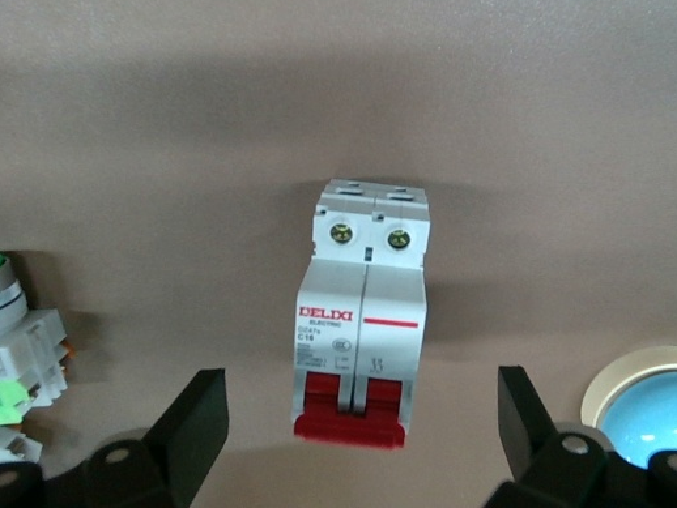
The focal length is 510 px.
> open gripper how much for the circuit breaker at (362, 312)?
3.5 cm
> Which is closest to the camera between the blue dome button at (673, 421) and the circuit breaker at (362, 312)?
the circuit breaker
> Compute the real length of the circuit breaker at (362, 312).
8.8 cm
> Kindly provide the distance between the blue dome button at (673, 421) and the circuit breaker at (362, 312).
13.7 cm
